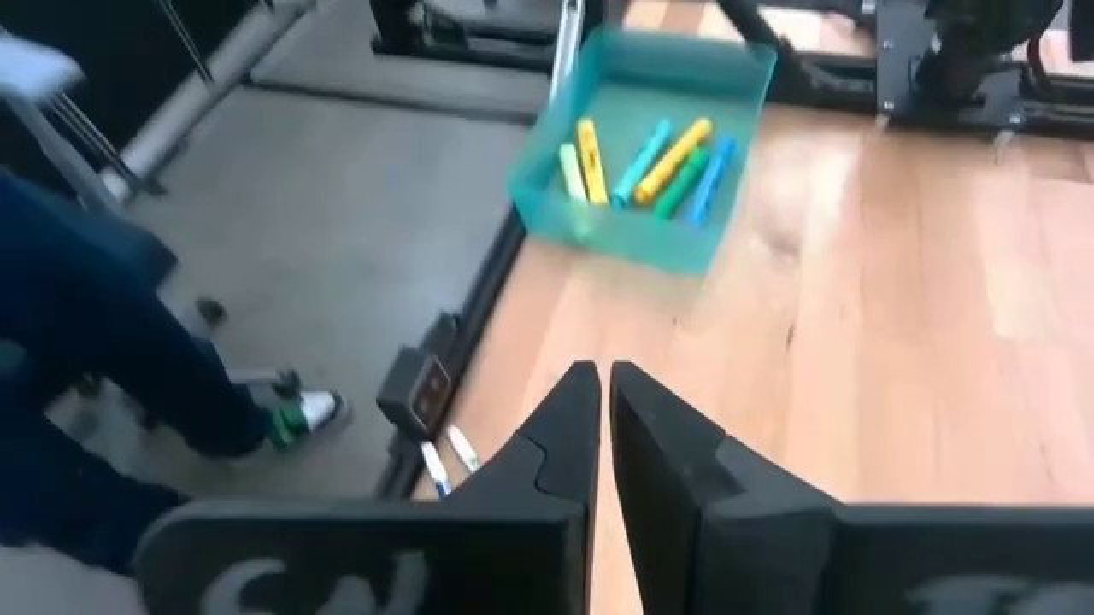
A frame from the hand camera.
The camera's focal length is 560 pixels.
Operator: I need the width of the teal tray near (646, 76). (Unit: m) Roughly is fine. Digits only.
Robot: 0.20
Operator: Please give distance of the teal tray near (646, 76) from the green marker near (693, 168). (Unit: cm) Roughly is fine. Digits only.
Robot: 16
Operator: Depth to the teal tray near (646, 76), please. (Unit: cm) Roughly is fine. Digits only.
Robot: 62
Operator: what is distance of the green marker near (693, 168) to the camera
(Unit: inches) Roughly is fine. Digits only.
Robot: 21
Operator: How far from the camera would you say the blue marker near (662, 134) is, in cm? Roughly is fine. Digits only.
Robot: 56
